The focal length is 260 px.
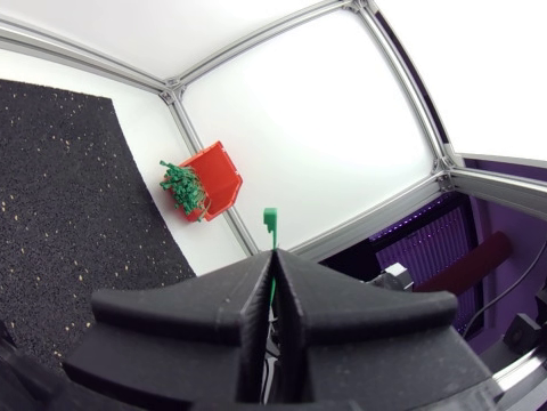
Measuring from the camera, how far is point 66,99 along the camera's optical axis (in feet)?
1.026

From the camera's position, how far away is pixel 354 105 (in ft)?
2.551

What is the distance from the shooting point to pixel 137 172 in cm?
46.7

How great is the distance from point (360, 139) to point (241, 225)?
1.621 ft

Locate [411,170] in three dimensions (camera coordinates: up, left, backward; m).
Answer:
(0.114, -0.485, -0.807)

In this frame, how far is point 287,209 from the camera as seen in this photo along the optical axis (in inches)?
34.46

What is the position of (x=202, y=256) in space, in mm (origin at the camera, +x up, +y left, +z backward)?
(-124, 171, -600)

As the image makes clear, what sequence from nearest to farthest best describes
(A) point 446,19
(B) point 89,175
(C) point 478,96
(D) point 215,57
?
(B) point 89,175
(A) point 446,19
(C) point 478,96
(D) point 215,57

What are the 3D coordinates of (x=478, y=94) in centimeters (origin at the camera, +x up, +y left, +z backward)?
(26.6, -51.6, -45.2)

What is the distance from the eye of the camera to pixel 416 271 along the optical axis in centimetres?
261.2

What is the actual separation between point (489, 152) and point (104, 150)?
91.1cm

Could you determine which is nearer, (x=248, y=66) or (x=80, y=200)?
(x=80, y=200)

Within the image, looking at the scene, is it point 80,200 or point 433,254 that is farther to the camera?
point 433,254

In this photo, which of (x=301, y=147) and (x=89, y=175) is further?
(x=301, y=147)

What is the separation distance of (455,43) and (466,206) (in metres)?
2.656

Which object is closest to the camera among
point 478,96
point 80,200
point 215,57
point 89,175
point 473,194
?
point 80,200

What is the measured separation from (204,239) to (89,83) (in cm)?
47.4

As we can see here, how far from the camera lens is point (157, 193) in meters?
0.533

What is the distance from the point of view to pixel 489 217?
7.221 ft

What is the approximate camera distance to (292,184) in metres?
0.855

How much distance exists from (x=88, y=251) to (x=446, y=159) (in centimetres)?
98.8

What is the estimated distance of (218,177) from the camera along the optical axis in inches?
29.10

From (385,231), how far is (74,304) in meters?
2.833
